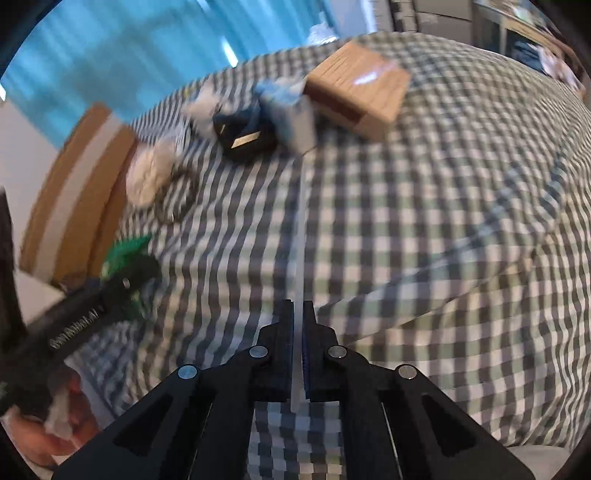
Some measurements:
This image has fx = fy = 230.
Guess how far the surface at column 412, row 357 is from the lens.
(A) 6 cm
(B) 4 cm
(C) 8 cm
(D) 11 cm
D

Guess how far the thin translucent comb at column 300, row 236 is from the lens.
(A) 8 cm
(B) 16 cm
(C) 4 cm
B

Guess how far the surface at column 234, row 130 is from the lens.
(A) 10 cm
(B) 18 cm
B

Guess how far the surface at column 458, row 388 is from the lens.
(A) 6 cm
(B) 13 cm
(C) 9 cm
C

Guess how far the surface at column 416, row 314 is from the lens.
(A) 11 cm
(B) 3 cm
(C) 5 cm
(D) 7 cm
A

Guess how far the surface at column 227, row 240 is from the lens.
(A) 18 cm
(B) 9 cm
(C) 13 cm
A

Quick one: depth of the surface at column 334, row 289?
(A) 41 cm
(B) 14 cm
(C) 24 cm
B

